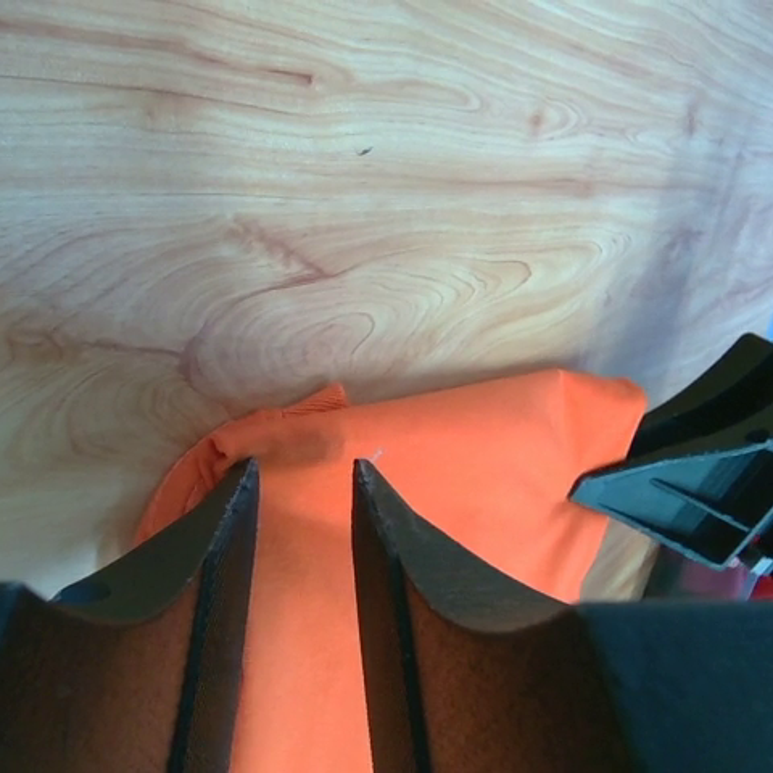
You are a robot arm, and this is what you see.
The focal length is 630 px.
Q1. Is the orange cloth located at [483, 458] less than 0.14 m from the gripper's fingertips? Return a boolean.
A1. True

